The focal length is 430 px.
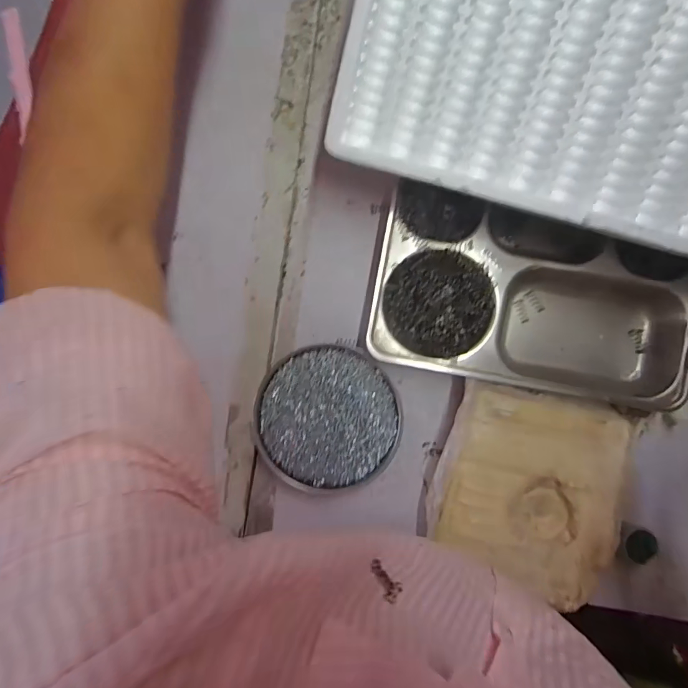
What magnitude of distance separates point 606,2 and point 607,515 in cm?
39.1

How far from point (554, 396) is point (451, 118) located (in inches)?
9.91

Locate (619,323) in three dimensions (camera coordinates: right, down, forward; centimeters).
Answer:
(26.3, -1.9, 40.8)

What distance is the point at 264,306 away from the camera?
0.42 meters

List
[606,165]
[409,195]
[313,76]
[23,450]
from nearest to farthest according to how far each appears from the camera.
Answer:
[23,450] < [606,165] < [409,195] < [313,76]

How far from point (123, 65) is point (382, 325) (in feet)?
0.85

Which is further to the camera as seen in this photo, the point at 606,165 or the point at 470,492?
the point at 470,492

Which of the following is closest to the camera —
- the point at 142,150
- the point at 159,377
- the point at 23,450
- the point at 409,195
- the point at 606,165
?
the point at 23,450

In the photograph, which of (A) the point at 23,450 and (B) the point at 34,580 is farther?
(A) the point at 23,450

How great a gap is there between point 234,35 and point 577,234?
1.243 ft

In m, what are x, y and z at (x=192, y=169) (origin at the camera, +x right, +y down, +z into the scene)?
(-0.148, -0.170, 0.416)

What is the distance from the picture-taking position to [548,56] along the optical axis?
11.99 inches

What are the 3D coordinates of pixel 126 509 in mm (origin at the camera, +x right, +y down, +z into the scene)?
(-93, 70, 181)

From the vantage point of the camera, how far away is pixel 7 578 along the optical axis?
6.16 inches

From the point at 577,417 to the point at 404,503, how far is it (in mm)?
178

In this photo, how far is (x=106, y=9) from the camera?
241 millimetres

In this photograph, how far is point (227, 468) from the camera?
0.41 m

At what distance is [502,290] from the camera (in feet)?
1.25

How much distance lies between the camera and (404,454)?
0.42m

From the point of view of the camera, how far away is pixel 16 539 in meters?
0.17

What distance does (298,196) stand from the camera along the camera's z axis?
41.8cm

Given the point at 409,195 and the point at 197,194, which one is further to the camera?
the point at 197,194

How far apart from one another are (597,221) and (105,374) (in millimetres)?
339
